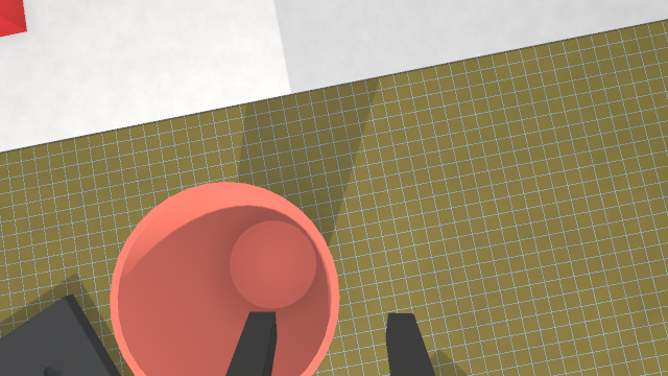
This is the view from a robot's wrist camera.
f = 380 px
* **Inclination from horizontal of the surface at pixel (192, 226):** 82°
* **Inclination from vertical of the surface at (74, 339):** 90°
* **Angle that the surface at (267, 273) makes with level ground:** 0°
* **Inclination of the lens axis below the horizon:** 86°
